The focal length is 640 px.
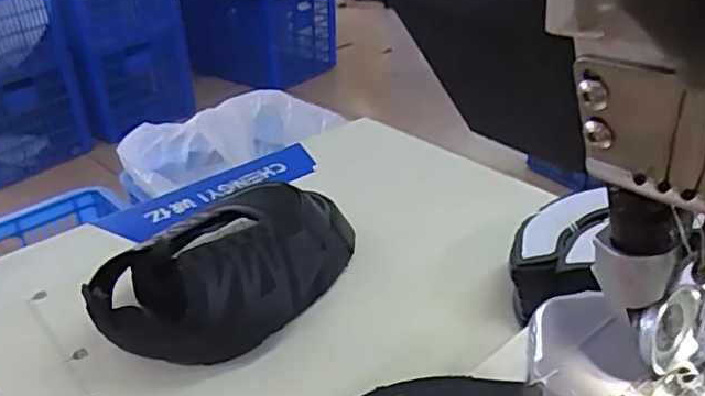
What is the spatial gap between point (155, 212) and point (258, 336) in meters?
0.269

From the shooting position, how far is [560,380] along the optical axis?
211 millimetres

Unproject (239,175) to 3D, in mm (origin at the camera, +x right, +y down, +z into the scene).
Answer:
(-135, -26, 747)

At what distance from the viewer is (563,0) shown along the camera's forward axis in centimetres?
13.2

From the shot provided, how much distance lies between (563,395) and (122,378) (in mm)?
353

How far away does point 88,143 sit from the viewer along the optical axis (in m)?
2.619

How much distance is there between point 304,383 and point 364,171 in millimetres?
504

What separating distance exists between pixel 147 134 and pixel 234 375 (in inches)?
28.75

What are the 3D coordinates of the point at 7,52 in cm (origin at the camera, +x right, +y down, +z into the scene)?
(-125.5, -53.1, 222.8)

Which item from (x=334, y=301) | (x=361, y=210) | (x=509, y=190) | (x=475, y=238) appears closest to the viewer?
(x=334, y=301)

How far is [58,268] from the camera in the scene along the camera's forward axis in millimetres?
567

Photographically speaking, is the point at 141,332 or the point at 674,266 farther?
the point at 141,332

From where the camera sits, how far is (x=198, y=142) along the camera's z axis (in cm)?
116.8

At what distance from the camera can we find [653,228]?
18.9 cm

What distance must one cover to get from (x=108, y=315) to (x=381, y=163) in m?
0.556

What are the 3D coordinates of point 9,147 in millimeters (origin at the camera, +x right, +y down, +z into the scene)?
(-1278, -188, 2261)

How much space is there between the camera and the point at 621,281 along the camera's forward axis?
19.7 centimetres

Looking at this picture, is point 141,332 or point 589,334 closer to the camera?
point 589,334

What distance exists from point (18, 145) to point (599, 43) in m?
2.537

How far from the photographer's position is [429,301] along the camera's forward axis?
543 mm

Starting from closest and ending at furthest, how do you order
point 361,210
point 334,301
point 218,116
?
point 334,301 < point 361,210 < point 218,116

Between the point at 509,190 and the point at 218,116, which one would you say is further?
the point at 218,116

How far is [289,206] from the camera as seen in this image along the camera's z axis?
55.3 centimetres
